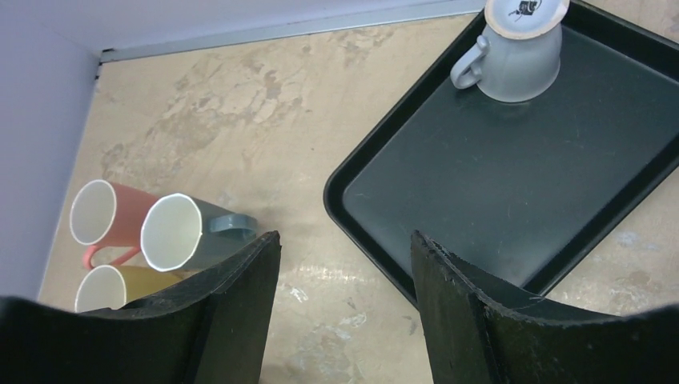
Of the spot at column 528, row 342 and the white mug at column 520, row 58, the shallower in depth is the spot at column 528, row 342.
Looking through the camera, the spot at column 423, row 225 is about 38.2 centimeters away.
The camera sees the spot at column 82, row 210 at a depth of 44.3 centimeters.
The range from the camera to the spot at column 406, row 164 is 40.3 centimeters.
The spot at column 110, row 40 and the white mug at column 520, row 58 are 71.2 centimeters apart.
